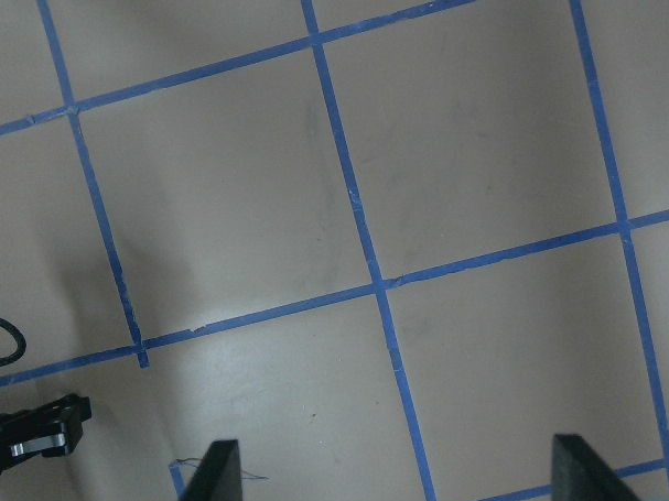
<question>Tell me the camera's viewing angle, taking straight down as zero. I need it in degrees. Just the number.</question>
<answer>6</answer>
